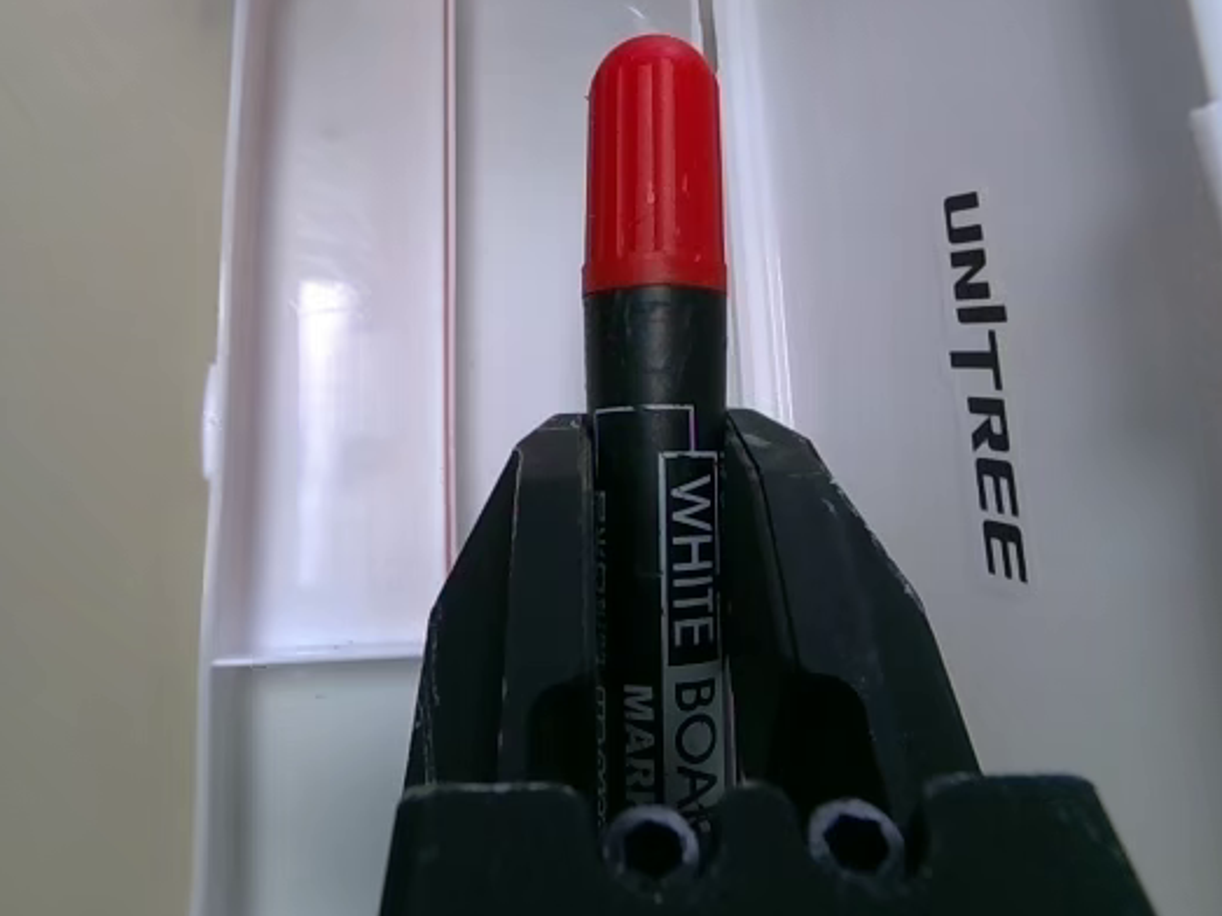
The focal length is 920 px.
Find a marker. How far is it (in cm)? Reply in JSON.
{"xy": [655, 239], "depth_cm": 11.0}
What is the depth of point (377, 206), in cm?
17.2
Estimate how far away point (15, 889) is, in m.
0.138
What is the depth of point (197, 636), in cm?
15.1
